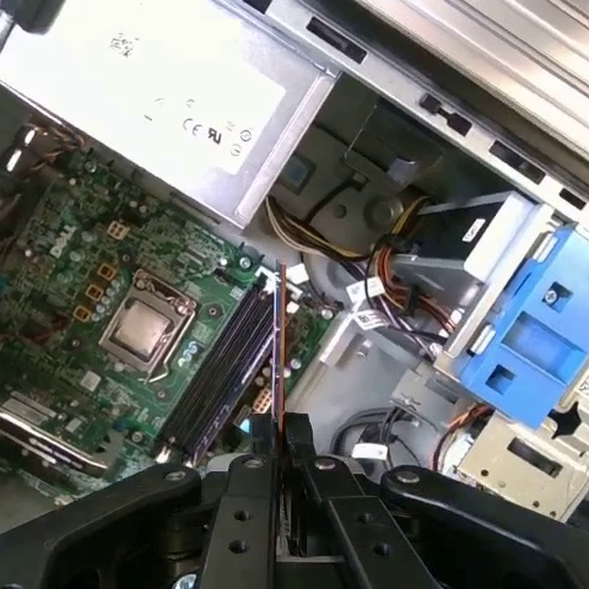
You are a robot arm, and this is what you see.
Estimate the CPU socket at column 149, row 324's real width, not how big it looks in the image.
2.0 inches
